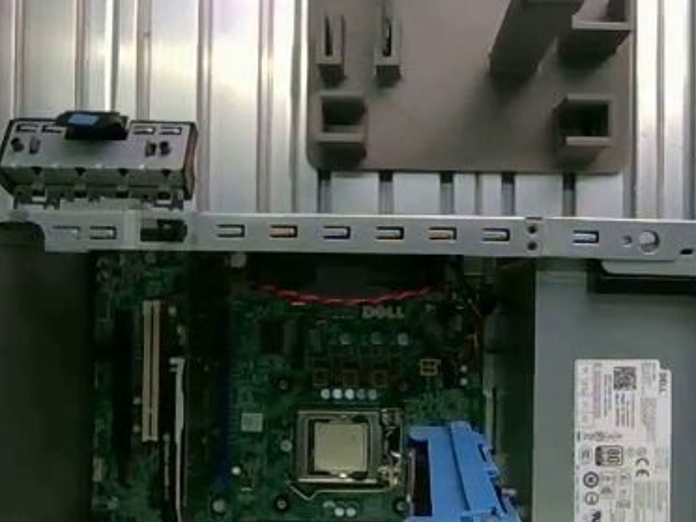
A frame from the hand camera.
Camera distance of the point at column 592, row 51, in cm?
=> 46.4 cm.
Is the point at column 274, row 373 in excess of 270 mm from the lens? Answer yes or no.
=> Yes.
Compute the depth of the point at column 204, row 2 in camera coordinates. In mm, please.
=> 497 mm.
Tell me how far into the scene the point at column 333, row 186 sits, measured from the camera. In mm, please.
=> 484 mm.
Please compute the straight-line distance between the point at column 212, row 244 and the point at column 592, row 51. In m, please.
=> 0.289 m.
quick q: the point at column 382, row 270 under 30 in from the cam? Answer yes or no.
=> Yes.
